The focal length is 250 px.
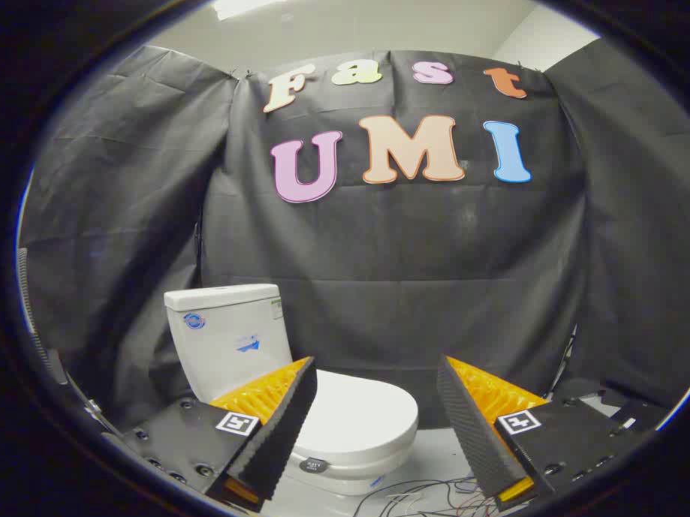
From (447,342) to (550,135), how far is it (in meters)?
1.021

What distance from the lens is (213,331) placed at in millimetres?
515

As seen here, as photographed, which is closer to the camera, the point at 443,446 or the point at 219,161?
the point at 443,446

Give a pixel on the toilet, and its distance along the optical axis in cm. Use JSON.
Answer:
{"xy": [250, 348], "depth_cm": 60.7}

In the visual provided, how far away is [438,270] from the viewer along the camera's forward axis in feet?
2.449

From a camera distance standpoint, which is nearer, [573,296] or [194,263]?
[573,296]

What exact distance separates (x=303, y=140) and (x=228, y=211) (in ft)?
1.439

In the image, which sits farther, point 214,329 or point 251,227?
point 251,227

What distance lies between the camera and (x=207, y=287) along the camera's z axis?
92.0 centimetres

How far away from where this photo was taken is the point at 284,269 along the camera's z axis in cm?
87.3

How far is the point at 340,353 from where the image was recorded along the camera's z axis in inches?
32.19

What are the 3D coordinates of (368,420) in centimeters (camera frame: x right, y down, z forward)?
(3.0, 35.1, 36.9)

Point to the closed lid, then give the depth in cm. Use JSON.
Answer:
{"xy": [360, 419], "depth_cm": 37.7}

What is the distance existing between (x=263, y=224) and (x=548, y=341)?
1.208 m

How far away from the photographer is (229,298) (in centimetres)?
56.9

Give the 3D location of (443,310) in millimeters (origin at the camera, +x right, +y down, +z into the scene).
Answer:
(319, 196, 744)

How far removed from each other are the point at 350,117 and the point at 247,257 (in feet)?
2.347

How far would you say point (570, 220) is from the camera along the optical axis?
60.9 cm

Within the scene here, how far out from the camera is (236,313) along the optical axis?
1.918ft
